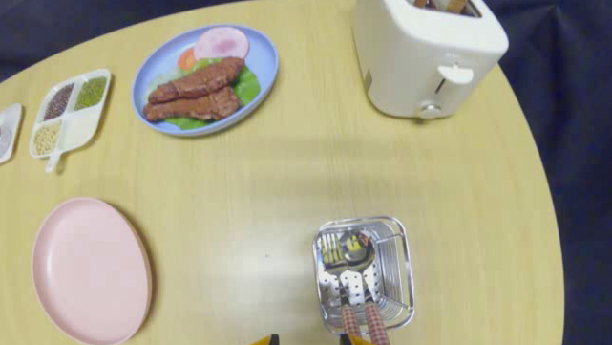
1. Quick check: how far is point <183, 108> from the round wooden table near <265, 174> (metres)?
roughly 0.14 m
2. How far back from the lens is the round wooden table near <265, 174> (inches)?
roughly 14 in
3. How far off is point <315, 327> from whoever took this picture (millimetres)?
roughly 299 mm
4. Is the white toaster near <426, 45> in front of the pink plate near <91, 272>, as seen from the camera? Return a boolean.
true
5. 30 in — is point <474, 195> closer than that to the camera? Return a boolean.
true
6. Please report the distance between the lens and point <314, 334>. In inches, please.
roughly 12 in
